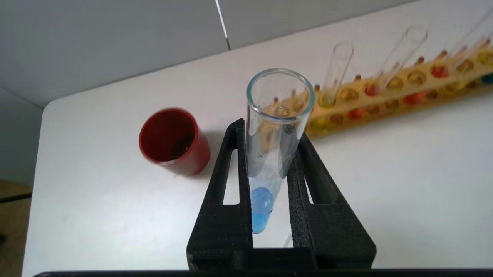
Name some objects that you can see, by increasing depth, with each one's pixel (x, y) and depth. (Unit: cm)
1. wooden test tube rack: [421, 85]; 31.1 cm
2. red plastic cup: [171, 139]; 39.9 cm

